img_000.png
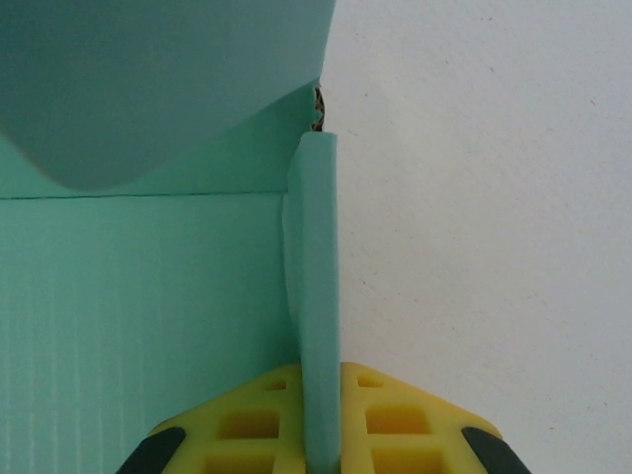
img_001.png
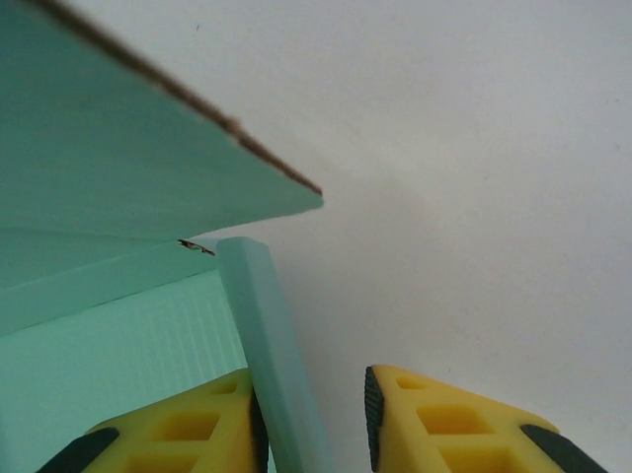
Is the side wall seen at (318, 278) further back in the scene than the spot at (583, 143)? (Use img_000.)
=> No
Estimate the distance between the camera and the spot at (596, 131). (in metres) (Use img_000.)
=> 0.120
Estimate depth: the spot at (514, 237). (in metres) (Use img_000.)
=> 0.116
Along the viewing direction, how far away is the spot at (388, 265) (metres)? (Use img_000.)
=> 0.108
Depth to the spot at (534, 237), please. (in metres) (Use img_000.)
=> 0.118
